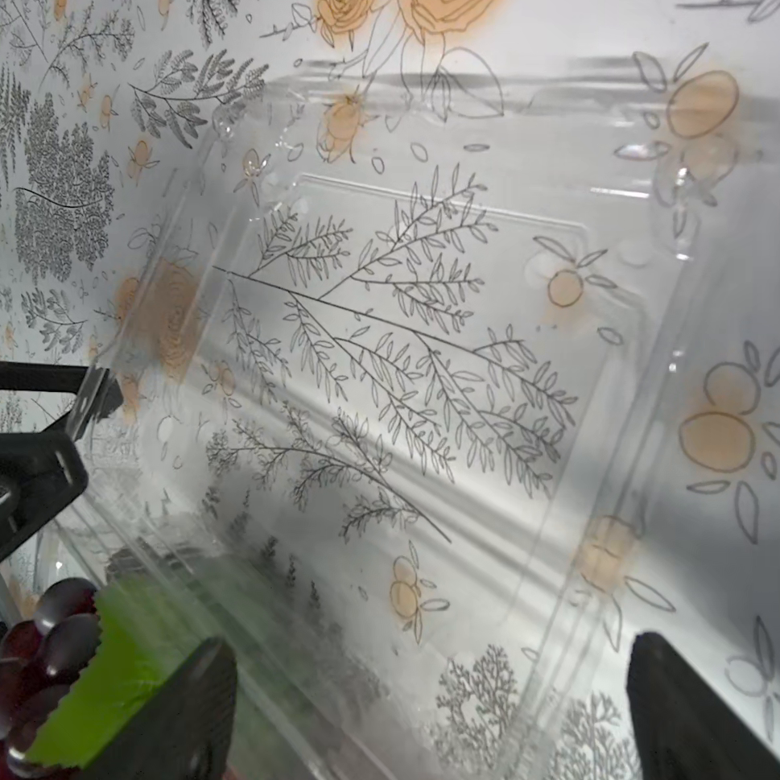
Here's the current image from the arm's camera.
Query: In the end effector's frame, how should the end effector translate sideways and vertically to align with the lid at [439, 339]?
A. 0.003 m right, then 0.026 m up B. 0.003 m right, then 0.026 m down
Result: A
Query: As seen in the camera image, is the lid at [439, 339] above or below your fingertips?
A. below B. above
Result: B
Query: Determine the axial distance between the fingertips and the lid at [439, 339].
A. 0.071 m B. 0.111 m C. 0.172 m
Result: A
